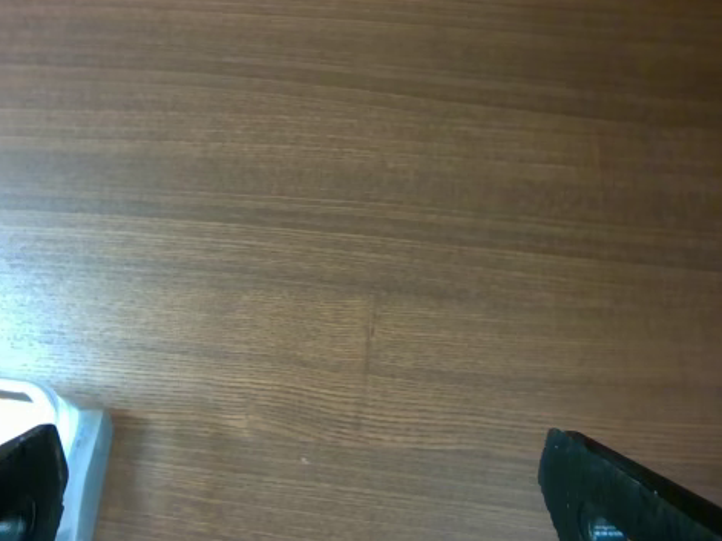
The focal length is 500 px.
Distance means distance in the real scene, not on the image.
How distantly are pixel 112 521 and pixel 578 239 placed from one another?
1.219 feet

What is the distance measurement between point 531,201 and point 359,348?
171 mm

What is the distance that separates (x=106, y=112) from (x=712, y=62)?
49.9cm

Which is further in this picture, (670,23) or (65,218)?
(670,23)

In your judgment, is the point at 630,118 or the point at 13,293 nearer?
the point at 13,293

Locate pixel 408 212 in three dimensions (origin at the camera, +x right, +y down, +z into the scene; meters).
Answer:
(0.034, -0.043, 0.376)

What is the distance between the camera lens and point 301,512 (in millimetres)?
310

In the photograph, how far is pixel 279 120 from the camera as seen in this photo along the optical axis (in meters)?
0.393

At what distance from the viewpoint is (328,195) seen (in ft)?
1.235

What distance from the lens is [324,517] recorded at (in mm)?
310

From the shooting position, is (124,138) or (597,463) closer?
(597,463)

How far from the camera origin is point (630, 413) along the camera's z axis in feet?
1.124

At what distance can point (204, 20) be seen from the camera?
418mm

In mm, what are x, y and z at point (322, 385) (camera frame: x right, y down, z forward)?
(-26, 77, 334)

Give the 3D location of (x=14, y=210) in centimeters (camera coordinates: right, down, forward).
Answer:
(-26.6, -4.6, 35.7)

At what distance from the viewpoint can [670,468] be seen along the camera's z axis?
13.15 inches

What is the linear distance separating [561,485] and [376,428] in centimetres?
24.6

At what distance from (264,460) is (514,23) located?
1.319 ft

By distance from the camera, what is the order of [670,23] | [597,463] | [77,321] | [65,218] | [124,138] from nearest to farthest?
1. [597,463]
2. [77,321]
3. [65,218]
4. [124,138]
5. [670,23]

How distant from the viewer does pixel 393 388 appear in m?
0.337

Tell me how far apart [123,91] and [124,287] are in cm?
17.0

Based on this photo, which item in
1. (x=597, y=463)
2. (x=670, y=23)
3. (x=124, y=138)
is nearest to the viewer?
(x=597, y=463)

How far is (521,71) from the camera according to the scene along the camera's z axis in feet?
1.377
